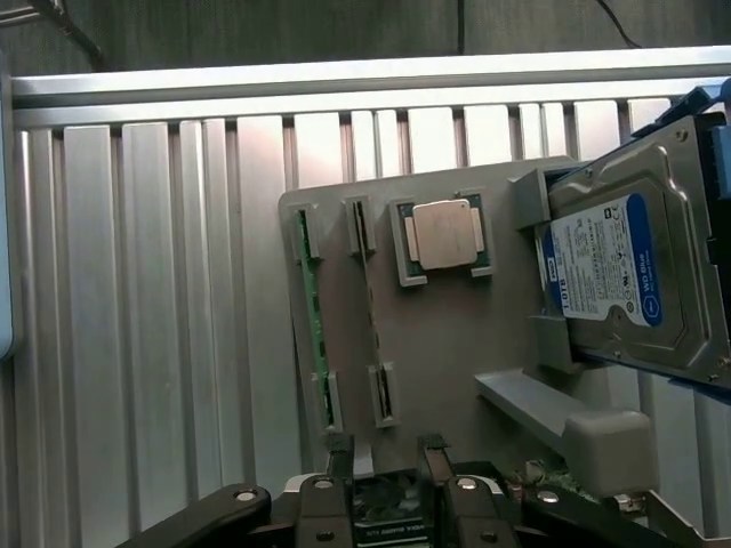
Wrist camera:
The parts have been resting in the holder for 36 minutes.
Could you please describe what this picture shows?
A grey holder with computer parts, including a processor, two thin memory sticks and a hard drive, sits on a ridged metal surface with a black gripper at the bottom edge.

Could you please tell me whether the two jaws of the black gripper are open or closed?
They are open

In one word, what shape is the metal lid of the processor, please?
Square

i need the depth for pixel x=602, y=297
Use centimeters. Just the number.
22.9

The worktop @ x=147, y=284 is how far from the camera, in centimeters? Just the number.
30.9

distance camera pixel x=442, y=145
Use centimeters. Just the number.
31.7

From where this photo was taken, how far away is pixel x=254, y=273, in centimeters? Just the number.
31.0

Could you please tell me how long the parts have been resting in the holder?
They have been resting there for 36 minutes.

